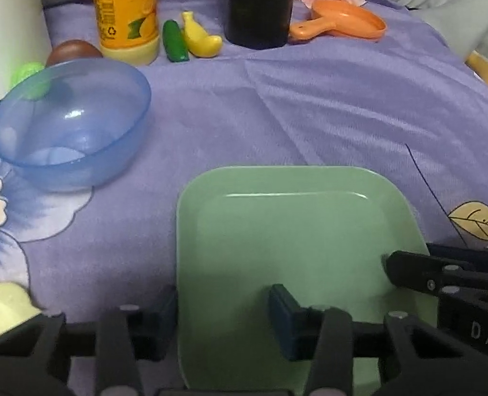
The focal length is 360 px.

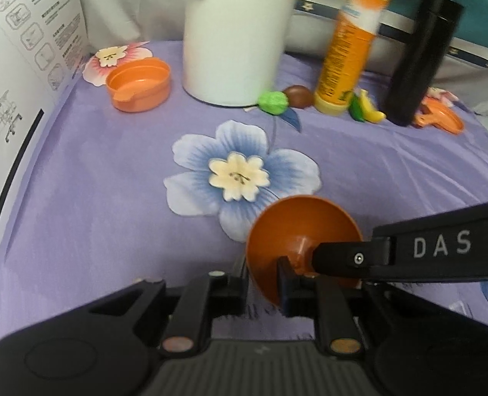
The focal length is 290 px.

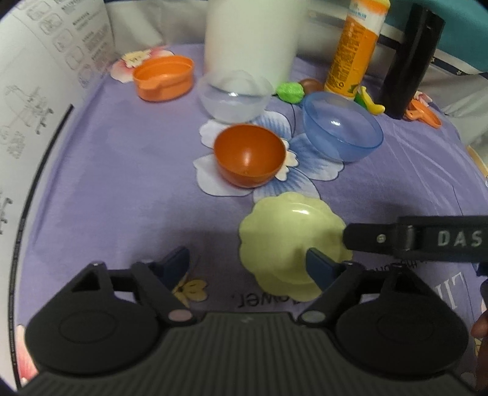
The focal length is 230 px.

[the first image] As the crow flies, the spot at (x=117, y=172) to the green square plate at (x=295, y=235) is 11 cm.
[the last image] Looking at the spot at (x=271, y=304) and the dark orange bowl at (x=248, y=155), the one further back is the dark orange bowl at (x=248, y=155).
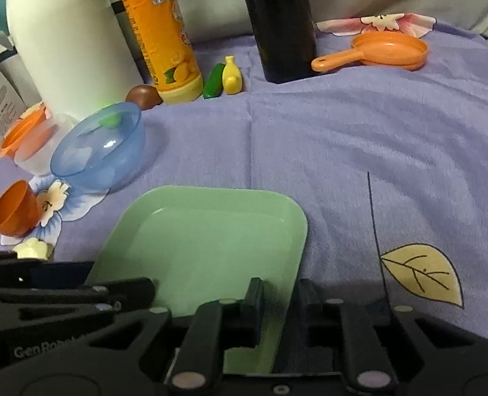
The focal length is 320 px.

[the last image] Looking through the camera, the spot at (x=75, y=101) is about 36 cm away.
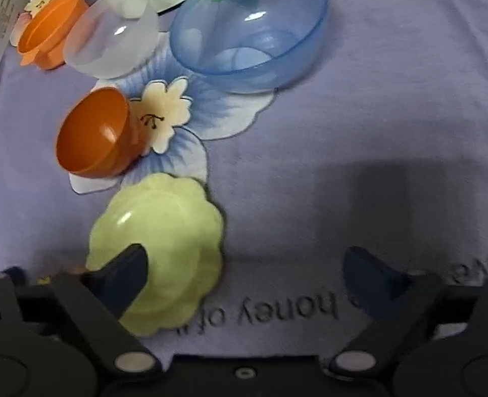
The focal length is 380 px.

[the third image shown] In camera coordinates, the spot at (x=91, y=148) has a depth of 22 cm.
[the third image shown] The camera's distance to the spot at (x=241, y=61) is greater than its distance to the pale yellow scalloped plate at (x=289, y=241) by 8 cm.
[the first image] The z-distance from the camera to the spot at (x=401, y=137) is 26 cm.
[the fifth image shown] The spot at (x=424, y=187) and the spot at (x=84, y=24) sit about 31 cm from each other.
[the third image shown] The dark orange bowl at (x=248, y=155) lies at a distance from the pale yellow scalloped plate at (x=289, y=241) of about 9 cm.
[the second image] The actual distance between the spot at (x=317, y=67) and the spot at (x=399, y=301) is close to 48 cm.
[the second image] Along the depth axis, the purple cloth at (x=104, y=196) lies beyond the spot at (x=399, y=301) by 19 cm.
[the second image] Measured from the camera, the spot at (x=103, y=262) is 23 cm away.
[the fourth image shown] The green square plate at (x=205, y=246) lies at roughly 19 cm from the camera.
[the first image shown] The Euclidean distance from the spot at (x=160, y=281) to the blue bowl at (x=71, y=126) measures 14 cm.
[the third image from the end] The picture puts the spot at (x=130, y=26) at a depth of 33 cm.
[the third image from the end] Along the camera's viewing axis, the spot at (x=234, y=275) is 17 cm out.
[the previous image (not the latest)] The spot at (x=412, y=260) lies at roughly 16 cm from the camera.
